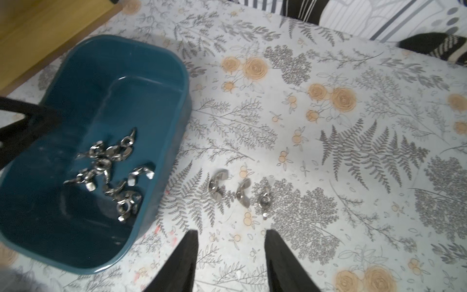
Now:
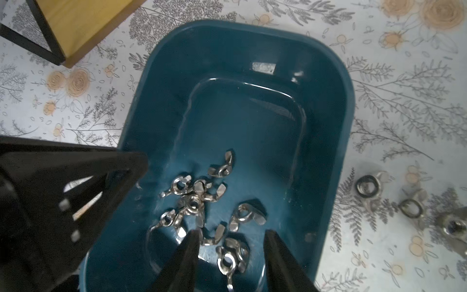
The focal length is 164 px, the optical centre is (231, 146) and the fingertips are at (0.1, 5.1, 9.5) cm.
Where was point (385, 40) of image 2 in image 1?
[224, 86]
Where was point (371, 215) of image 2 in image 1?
[220, 203]
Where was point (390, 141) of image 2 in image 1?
[230, 152]
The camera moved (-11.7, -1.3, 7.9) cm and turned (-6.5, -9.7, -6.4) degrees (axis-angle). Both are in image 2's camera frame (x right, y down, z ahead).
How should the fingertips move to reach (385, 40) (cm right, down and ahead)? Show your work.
Match in image 1: (224, 86)
Lens distortion: small
With the camera's turn undone = (224, 86) rotated by (6.5, 9.7, 6.4) degrees = (260, 64)
Shift in x = 260 - 385 = -125 px
Pixels from centre = 260 - 231 = 29 px
Depth = (focal length * move right - pixels from centre * move ahead) / shift = (164 * (-11.7) - 29 * 7.9) / (-125) = (-1918.8 - 229.1) / (-125) = -2147.9 / (-125) = 17.2 cm
Right of the camera ≈ 16.2 cm
Down from the camera ≈ -10.4 cm
Offset = (right, down, depth) - fingertips = (16.2, -10.4, 17.2) - (0.1, 5.1, 9.5) = (16.1, -15.5, 7.7) cm
Between the fingers? no
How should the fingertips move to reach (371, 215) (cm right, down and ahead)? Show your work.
Match in image 1: (220, 203)
Lens distortion: small
With the camera's turn undone = (220, 203) rotated by (6.5, 9.7, 6.4) degrees = (243, 183)
Shift in x = 243 - 371 = -128 px
Pixels from centre = 243 - 231 = 12 px
Depth = (focal length * move right - pixels from centre * move ahead) / shift = (164 * (-11.7) - 12 * 7.9) / (-128) = (-1918.8 - 94.8) / (-128) = -2013.6 / (-128) = 15.7 cm
Right of the camera ≈ 13.4 cm
Down from the camera ≈ 6.2 cm
Offset = (right, down, depth) - fingertips = (13.4, 6.2, 15.7) - (0.1, 5.1, 9.5) = (13.3, 1.1, 6.2) cm
Between the fingers? no
